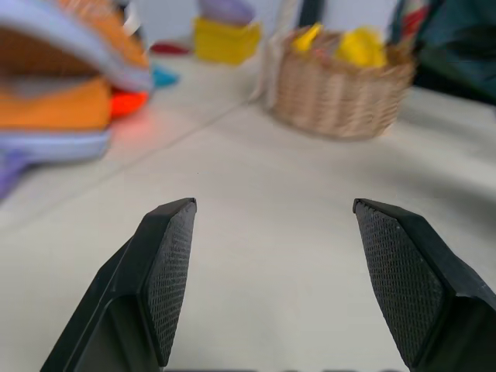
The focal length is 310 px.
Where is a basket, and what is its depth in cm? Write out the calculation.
Position in the image: (341, 94)
Edge pixels: (278, 73), (402, 99)
Apparent size = sqrt((402 - 278)^2 + (99 - 73)^2) = 127 px
Physical size ≈ 17.0 cm
Distance = focal length * physical size / apparent size = 310 * 17.0 / 127 = 41.5 cm
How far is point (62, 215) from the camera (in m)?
0.253
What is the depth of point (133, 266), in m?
0.064
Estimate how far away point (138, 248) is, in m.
0.068
